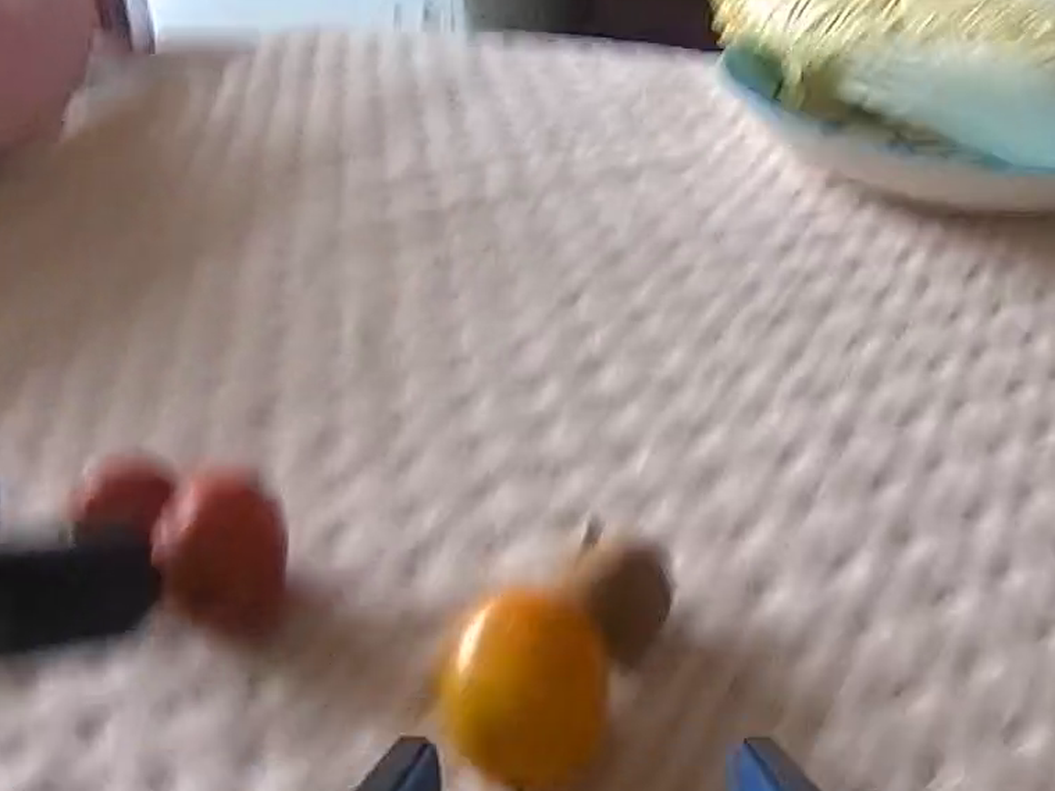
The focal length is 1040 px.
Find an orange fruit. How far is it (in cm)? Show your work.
Pixel: (527, 661)
Edges: (523, 588), (523, 788)
Size in the image = 788 - 588 = 200 px
True size ≈ 3.7 cm
Depth = focal length · true size / size in the image = 1040 · 3.7 / 200 = 19.2 cm
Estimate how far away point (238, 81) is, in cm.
53.6
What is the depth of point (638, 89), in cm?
47.8
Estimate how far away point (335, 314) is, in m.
0.33
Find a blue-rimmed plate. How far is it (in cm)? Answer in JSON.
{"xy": [859, 152], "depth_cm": 35.9}
